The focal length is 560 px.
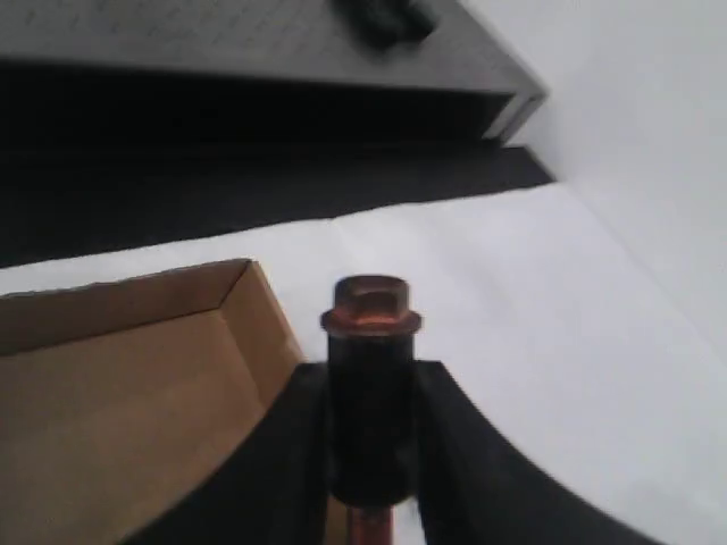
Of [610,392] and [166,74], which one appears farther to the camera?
[610,392]

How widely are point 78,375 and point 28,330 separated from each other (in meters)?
0.03

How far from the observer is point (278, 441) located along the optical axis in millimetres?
85

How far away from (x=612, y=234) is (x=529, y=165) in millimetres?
118

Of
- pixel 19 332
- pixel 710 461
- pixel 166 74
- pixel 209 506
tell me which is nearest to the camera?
pixel 209 506

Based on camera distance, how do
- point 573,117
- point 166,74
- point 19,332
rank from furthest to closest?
point 573,117 → point 166,74 → point 19,332

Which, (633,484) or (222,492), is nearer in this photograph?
(222,492)

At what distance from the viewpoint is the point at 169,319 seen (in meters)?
0.32

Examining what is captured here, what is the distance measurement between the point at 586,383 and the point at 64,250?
0.38 meters

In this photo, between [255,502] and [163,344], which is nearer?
[255,502]

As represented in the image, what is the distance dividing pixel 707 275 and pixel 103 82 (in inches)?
21.07

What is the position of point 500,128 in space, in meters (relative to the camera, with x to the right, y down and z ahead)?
(0.157, -0.138, 0.651)

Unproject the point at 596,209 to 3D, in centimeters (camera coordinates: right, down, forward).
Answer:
(25.2, -4.2, 61.0)

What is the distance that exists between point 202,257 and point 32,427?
0.442 feet

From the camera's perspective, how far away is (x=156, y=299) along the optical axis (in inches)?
11.64

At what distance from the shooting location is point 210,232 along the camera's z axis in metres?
0.37

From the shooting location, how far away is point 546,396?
420 millimetres

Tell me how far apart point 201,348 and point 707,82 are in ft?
1.60

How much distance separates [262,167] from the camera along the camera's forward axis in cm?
43.4

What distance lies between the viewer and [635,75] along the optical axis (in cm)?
55.4

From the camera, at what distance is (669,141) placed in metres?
0.54

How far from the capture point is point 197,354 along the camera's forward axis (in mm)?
311

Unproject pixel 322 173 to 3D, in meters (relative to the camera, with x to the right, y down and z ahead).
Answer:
(-0.035, -0.062, 0.465)
